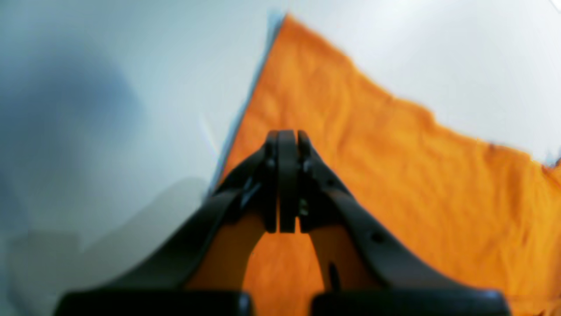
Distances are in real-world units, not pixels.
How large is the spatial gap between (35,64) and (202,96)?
4.45 inches

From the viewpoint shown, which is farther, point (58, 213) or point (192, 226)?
point (58, 213)

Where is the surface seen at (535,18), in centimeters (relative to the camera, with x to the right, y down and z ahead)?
(35.9, -20.4, 33.2)

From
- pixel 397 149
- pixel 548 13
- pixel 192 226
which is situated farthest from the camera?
pixel 548 13

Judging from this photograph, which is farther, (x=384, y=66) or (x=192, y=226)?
(x=384, y=66)

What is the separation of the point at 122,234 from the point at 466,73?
0.382 meters

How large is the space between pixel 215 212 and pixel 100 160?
15.1cm

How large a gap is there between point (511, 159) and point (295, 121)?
0.903 ft

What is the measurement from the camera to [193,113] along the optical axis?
19.1 centimetres

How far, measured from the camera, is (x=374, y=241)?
0.065m

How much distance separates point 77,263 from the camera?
0.161 m

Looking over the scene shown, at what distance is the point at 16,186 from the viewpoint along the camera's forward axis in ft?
0.511

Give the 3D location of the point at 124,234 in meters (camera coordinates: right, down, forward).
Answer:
(-0.116, 0.053, 0.170)

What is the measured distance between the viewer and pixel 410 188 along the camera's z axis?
243 millimetres

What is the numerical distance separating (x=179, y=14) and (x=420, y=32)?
25.4 centimetres

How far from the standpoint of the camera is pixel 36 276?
0.153 m

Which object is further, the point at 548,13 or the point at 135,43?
the point at 548,13

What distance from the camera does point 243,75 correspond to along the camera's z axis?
206mm

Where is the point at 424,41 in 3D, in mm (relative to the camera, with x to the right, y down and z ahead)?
(159, -136, 270)

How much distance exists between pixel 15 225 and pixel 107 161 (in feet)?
0.221

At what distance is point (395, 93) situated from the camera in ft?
0.827

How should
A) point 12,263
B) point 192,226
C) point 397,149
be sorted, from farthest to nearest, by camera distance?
point 397,149, point 12,263, point 192,226

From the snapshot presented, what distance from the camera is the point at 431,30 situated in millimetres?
275
